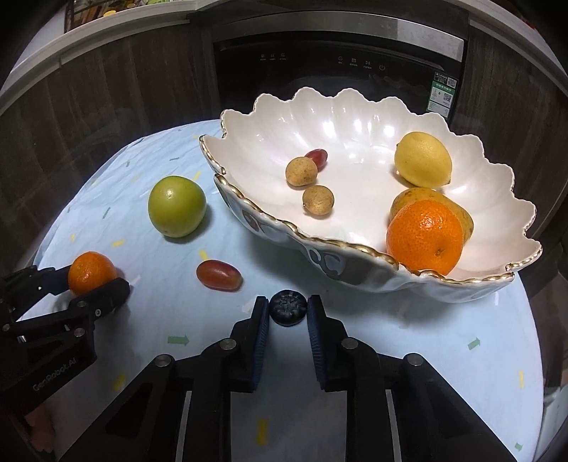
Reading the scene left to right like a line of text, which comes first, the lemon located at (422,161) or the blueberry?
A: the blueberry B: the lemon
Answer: A
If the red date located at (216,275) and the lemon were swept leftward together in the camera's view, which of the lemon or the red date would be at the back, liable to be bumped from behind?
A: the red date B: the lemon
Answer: B
